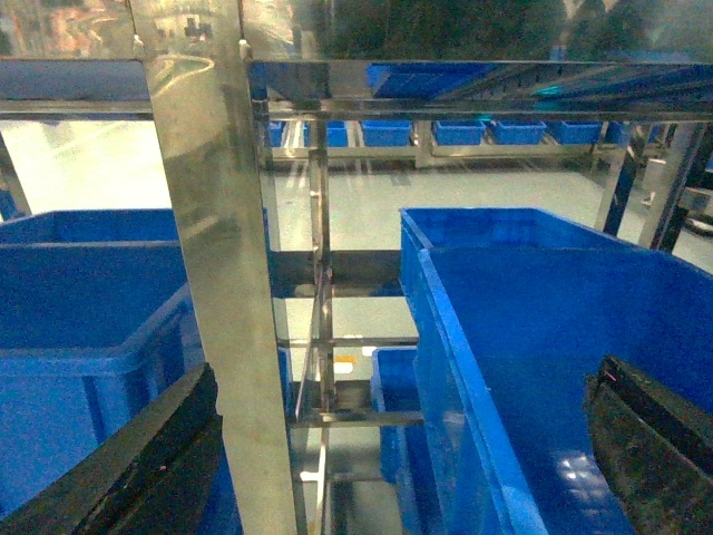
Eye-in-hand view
How far does the hand need to go straight ahead to be even with the shelf post at (223, 279)?
[A] 9.2 cm
[B] 13.5 cm
A
Determine whether the gripper is lined up with the shelf post at (223, 279) to a tolerance of 4.5 cm.
[A] No
[B] Yes
A
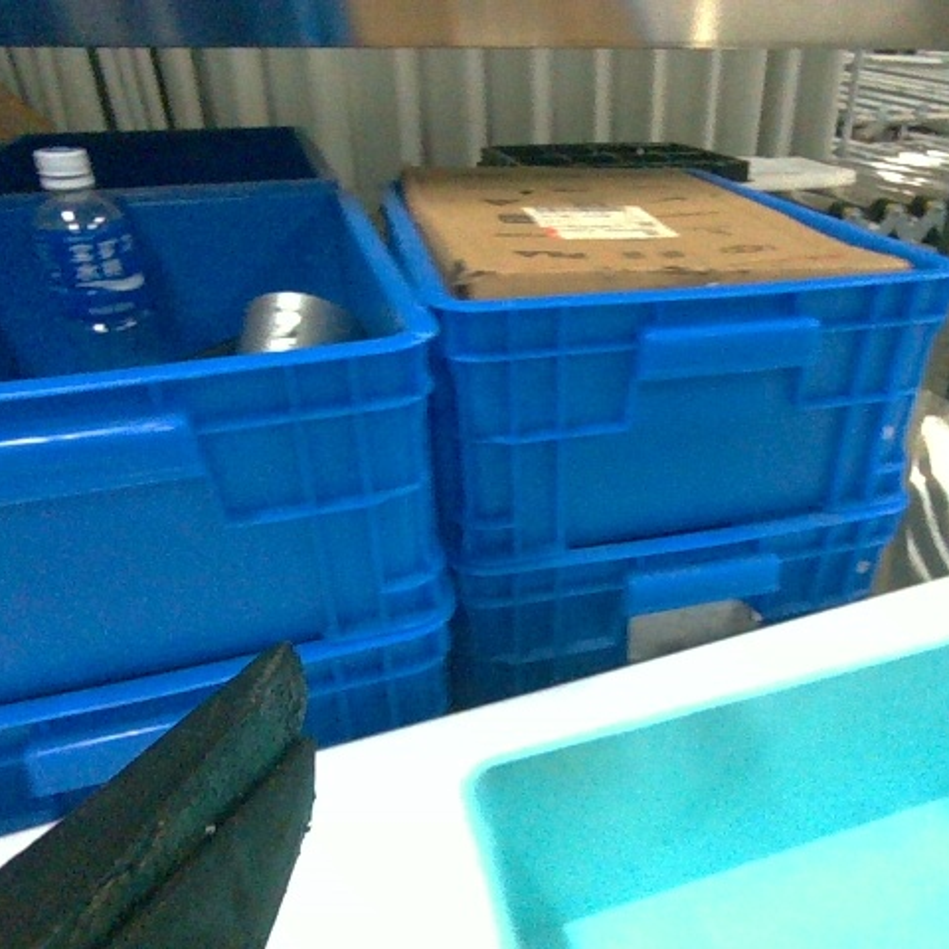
How far does the hand need to go straight ahead to be even with the turquoise tray at (517, 833)?
[A] 6.5 cm
[B] 37.6 cm
[C] 20.9 cm
[D] 11.6 cm
D
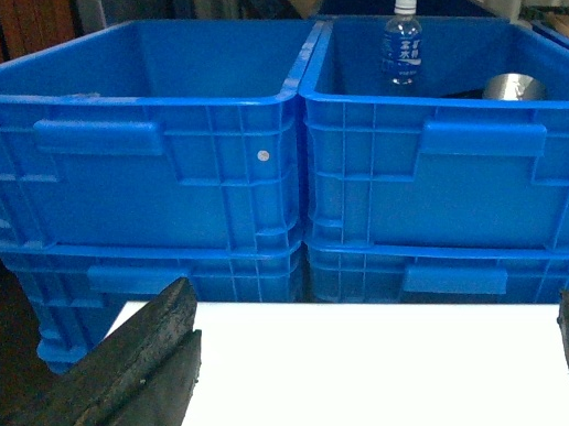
How far does the hand need to go straight ahead to be even with the empty blue box at (148, 139)?
[A] 37.1 cm
[B] 18.5 cm
[C] 13.1 cm
[D] 26.2 cm
D
